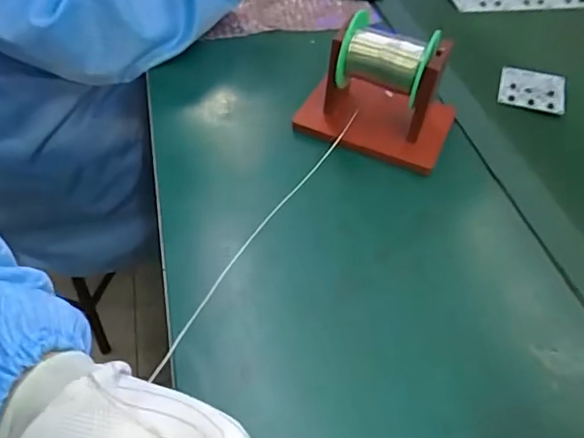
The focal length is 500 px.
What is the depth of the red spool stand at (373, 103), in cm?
45.3
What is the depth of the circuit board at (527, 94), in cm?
55.4
